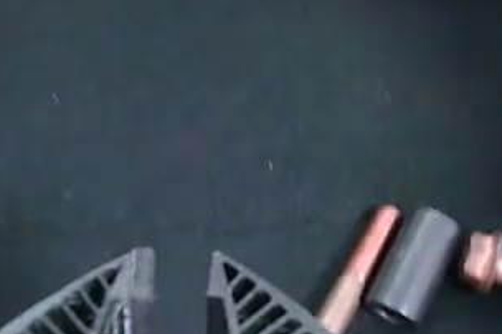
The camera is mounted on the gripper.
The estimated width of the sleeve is 1.7 centimetres.
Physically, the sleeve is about 3.6 centimetres in length.
